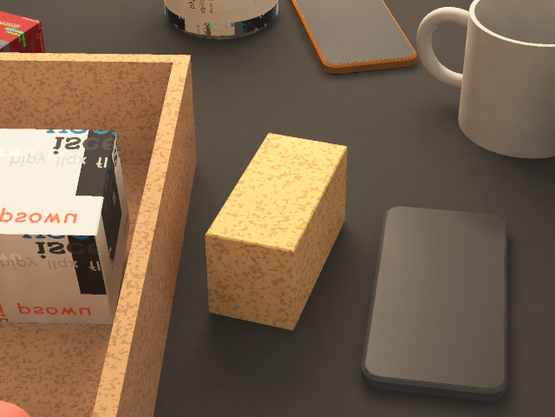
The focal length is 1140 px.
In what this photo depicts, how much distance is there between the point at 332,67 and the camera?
0.80 m

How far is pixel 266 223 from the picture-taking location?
0.58 meters

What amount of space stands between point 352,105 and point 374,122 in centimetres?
2.6

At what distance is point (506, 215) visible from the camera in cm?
66.9

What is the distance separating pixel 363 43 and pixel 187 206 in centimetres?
22.4

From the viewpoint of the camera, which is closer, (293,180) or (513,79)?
(293,180)

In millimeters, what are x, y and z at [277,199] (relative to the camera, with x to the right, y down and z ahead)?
(0, -5, 593)

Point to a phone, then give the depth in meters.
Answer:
[439,305], 0.592 meters

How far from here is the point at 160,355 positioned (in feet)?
1.85

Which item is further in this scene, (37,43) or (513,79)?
(37,43)

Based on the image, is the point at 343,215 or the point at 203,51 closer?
the point at 343,215

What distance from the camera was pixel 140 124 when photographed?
691 mm

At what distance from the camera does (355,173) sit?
0.70 metres

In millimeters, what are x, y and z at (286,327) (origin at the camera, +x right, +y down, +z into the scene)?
(5, 61, 588)

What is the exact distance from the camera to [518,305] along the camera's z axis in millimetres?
604

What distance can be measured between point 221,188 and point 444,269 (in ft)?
0.50

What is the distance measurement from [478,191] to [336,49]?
0.599ft

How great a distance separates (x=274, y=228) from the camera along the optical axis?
1.877 ft
